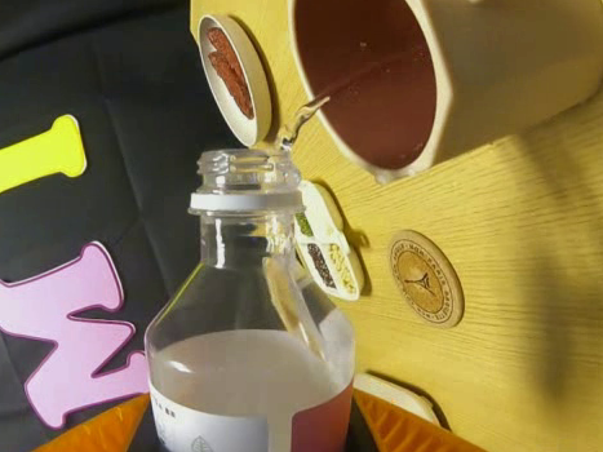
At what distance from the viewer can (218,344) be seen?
0.330 feet

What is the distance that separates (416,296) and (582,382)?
0.18 m

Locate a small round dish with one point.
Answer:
(233,76)

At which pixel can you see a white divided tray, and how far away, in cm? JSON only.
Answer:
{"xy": [326, 247], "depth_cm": 46.9}

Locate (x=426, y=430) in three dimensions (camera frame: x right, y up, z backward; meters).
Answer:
(0.040, -0.071, -0.111)

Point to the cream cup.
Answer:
(440, 51)

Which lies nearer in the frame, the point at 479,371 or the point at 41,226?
the point at 479,371

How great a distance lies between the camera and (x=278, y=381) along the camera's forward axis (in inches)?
3.83

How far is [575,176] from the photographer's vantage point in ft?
0.54

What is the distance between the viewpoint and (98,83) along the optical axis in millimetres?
787

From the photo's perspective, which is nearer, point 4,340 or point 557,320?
point 557,320

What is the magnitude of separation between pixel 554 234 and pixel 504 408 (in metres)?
0.19

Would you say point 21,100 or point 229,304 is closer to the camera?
point 229,304

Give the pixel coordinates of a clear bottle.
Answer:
(251, 388)

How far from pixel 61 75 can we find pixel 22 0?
0.785 feet

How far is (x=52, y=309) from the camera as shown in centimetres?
66.4

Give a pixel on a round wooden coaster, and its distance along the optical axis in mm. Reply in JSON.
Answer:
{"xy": [426, 278], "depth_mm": 325}

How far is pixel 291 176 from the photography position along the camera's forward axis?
0.11 meters

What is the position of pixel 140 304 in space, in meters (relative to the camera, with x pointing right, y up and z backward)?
(-0.280, -0.158, -0.691)

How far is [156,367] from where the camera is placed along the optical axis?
0.10 metres

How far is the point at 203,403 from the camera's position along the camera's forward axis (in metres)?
0.09

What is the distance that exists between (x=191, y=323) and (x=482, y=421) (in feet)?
1.11

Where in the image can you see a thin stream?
[302, 118]
